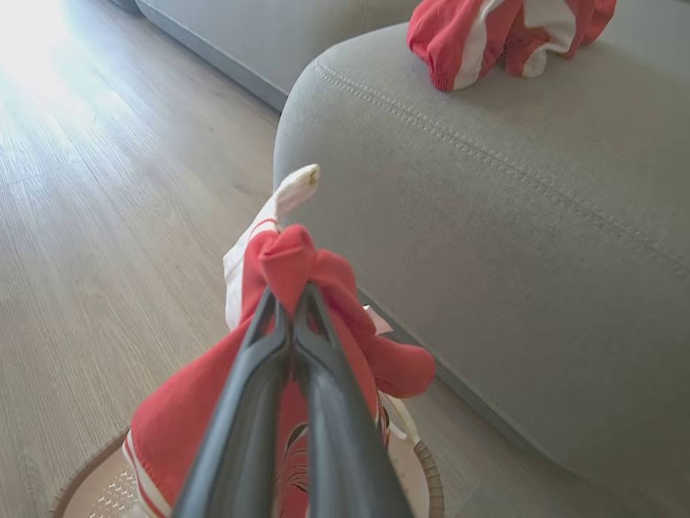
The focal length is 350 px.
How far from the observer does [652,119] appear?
33.4 centimetres

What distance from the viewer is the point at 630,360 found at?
0.956ft

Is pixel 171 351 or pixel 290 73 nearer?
pixel 171 351

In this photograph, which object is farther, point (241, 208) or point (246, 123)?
point (246, 123)

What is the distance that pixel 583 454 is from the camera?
1.184ft

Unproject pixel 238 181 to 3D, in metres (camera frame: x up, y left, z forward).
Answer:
(0.172, 0.237, 0.752)

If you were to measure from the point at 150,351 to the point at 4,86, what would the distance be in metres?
1.056

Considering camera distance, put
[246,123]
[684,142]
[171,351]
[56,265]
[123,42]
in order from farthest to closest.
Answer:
[123,42] → [246,123] → [56,265] → [171,351] → [684,142]

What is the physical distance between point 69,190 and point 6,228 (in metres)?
0.137

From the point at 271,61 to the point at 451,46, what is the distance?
2.015ft

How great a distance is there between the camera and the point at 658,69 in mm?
404

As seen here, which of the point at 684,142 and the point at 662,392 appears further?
the point at 684,142

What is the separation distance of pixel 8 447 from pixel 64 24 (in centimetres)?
162.1

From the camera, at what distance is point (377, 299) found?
461mm

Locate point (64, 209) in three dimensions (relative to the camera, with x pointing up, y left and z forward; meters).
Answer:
(0.098, 0.560, 0.627)

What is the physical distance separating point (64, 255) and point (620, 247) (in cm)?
76.0

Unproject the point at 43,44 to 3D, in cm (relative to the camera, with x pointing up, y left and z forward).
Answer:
(78.2, 108.7, 108.4)

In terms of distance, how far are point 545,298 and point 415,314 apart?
0.144 m

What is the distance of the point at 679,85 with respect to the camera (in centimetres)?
38.6

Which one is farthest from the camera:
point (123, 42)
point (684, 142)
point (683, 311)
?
point (123, 42)

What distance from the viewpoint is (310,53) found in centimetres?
69.3

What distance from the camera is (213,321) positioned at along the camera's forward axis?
0.535m

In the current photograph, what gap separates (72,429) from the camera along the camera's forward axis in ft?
1.334
